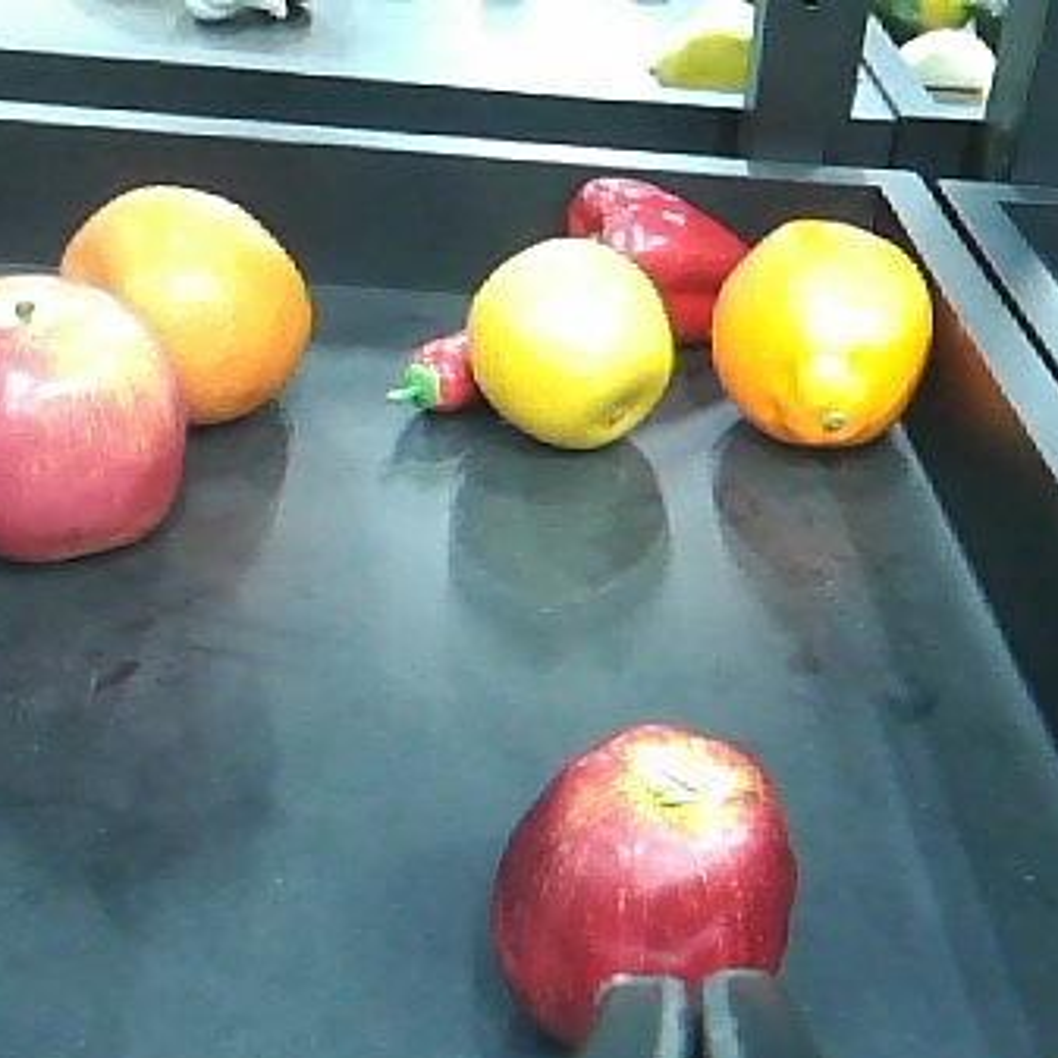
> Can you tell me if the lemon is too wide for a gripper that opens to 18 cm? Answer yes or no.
No.
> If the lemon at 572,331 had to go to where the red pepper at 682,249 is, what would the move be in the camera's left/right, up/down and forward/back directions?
Right by 4.4 cm; up by 6.4 cm; forward by 10.9 cm.
